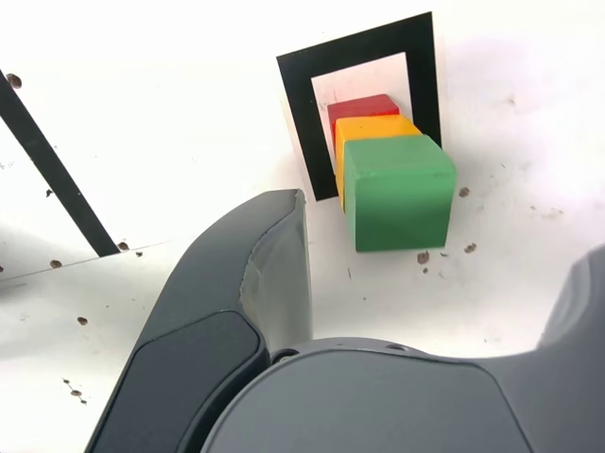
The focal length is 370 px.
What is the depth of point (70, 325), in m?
0.349
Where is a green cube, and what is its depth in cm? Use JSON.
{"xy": [400, 178], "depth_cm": 14.4}
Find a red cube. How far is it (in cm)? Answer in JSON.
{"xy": [374, 106], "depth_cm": 22.3}
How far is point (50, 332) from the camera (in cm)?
35.4
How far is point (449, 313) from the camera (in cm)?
34.6
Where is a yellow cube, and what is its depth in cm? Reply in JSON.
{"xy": [360, 127], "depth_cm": 19.3}
